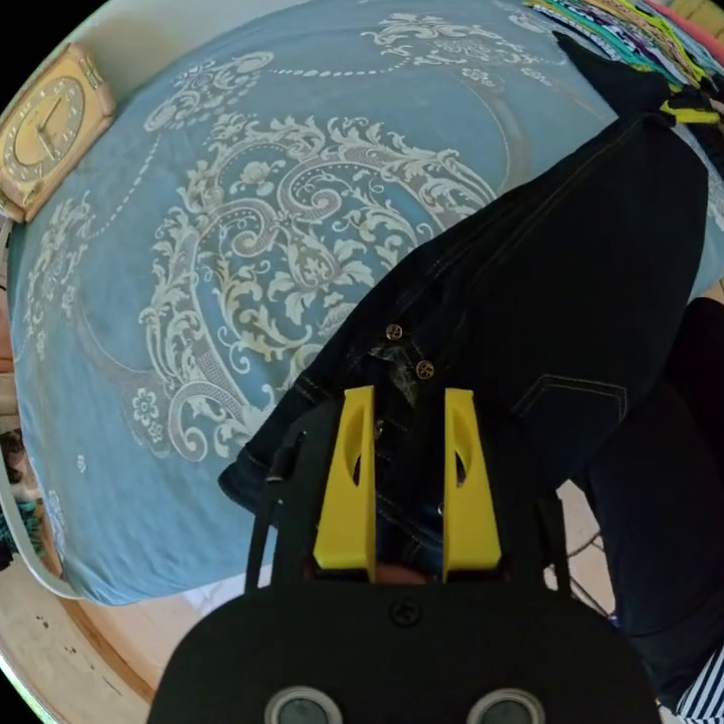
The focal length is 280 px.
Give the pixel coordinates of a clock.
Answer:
[38,129]

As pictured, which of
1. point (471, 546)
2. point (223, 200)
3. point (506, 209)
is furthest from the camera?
point (223, 200)

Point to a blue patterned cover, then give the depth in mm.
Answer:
(221,212), 231 mm

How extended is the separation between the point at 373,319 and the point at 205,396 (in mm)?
148

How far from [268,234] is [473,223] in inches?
6.38

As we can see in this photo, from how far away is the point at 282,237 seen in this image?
0.721 feet

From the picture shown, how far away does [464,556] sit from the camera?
0.175 ft

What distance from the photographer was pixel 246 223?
0.743 feet

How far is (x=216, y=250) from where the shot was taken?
22.5 centimetres

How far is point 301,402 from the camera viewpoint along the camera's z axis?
6.71 inches

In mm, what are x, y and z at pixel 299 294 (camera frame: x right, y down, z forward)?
(-48, -52, 212)

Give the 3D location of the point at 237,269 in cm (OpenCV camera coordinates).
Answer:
(-10.5, -7.8, 22.1)

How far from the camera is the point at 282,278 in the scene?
8.47 inches

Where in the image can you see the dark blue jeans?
(561, 283)

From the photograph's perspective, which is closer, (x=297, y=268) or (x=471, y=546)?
(x=471, y=546)

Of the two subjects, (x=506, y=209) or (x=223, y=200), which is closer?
(x=506, y=209)

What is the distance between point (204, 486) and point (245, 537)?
0.178ft

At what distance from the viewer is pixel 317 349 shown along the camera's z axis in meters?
0.205

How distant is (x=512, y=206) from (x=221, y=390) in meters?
0.265

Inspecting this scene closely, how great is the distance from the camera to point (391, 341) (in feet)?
0.601
